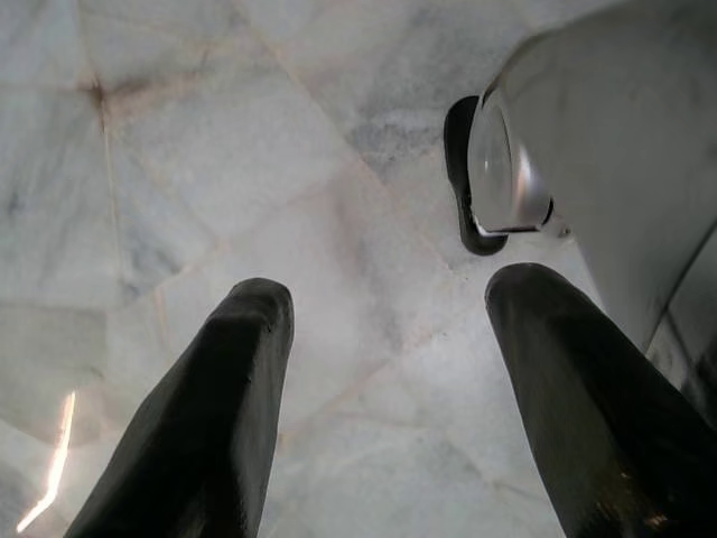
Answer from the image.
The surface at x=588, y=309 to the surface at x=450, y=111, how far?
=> 516 mm
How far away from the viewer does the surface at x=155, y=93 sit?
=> 586 mm
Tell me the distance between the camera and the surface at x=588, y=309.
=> 77 mm
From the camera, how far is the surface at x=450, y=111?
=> 549 mm
